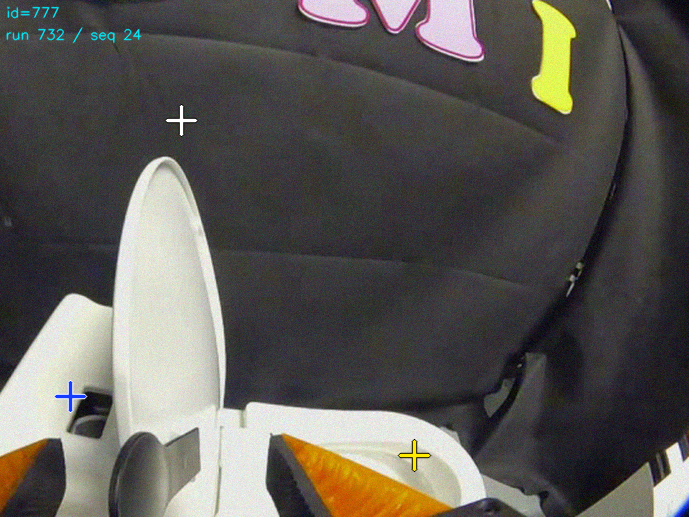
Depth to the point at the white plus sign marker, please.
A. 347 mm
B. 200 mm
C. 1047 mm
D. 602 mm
D.
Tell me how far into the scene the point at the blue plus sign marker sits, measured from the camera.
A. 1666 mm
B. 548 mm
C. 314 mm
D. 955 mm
C.
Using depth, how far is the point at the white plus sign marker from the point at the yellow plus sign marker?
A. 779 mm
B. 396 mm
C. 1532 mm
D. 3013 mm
A.
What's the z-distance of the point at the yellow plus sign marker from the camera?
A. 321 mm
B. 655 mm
B.
